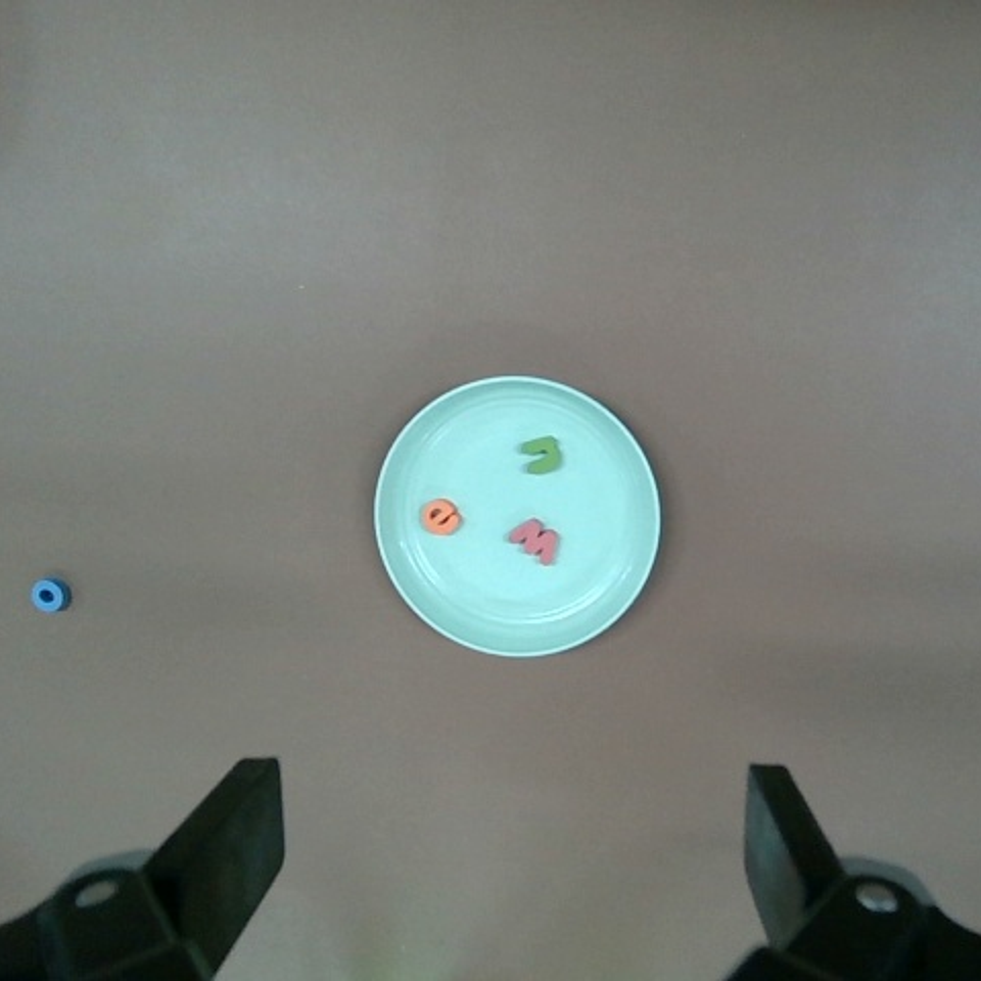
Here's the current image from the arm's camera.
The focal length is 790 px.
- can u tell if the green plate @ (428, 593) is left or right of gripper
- left
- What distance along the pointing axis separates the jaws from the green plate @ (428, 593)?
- 407 millimetres
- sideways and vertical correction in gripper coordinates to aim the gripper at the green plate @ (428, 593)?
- left by 91 millimetres, down by 60 millimetres
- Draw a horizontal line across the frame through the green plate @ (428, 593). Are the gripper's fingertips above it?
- no
